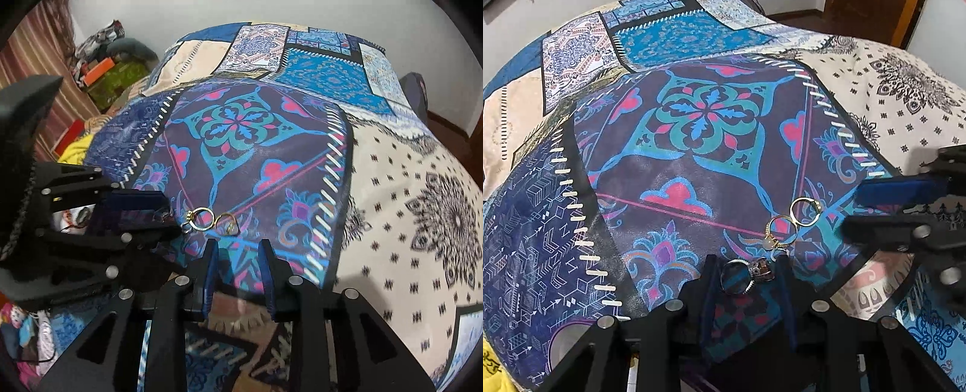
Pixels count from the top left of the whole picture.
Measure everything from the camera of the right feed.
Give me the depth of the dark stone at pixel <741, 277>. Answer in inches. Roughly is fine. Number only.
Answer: 5
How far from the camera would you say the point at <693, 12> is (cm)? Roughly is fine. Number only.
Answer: 41
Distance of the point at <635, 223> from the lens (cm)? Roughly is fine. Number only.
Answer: 13
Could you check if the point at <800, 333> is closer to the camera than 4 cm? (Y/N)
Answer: N.
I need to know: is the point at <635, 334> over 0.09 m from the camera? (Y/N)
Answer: N.
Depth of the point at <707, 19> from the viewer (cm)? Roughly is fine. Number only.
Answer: 40
